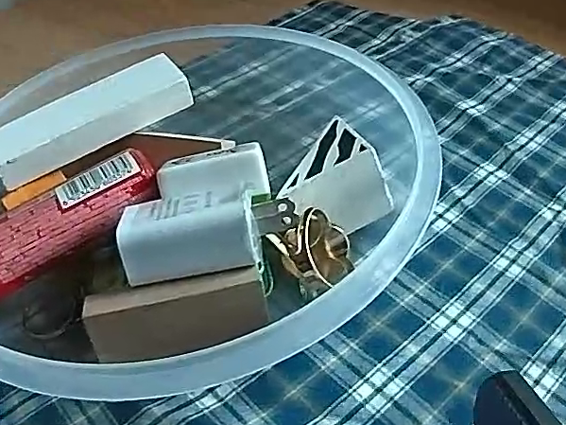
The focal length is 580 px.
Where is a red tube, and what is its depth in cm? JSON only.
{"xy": [46, 237], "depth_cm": 20.3}
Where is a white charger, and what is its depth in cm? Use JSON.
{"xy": [190, 237], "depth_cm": 18.3}
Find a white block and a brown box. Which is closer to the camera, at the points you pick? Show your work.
White block: pixel (90, 118), depth ≈ 23.7 cm
Brown box: pixel (175, 316), depth ≈ 18.5 cm
Compare the depths: 18.5 < 23.7
Closer to the camera: brown box
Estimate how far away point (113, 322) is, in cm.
18.3
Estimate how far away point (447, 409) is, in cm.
17.1
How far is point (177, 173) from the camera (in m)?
0.208
